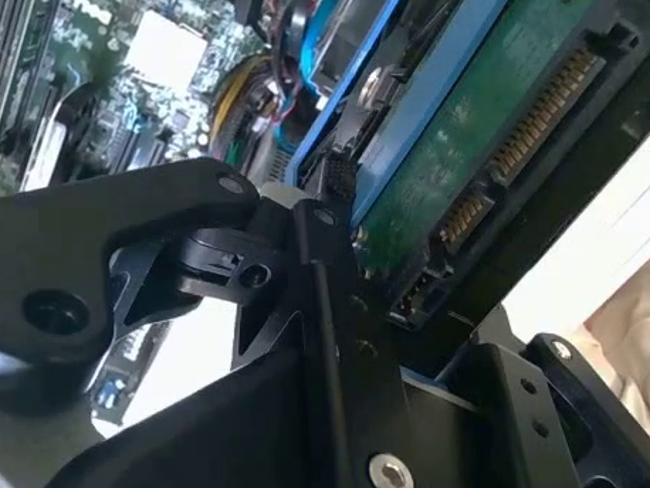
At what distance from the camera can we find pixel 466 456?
0.275 feet

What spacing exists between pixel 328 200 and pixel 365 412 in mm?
63

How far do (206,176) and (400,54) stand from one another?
2.89 inches

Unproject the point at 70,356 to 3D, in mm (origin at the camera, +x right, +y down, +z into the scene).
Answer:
(-28, 12, 63)

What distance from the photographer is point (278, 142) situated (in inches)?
13.27

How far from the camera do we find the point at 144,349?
44.3 cm

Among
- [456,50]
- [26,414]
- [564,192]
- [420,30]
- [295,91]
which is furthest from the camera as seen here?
[295,91]

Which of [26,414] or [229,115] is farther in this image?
[229,115]

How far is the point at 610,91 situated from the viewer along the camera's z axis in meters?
0.083

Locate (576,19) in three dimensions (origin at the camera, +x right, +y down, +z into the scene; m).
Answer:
(0.041, -0.036, 0.087)

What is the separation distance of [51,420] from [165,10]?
36.9 cm

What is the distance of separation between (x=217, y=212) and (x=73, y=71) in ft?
1.187

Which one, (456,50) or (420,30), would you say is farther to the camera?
(420,30)

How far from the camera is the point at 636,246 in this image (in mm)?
495

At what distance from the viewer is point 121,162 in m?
0.439

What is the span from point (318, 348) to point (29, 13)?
1.247 ft

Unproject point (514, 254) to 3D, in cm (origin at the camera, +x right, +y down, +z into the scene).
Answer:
(3.4, 0.2, 9.9)

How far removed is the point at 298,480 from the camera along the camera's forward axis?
0.067 metres

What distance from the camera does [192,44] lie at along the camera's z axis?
15.24 inches

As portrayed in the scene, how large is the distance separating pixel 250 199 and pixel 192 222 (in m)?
0.014

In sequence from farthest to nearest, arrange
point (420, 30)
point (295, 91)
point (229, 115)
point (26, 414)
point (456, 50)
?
point (229, 115) → point (295, 91) → point (420, 30) → point (456, 50) → point (26, 414)

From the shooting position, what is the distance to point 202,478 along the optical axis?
0.204 ft

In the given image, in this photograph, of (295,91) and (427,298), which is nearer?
(427,298)
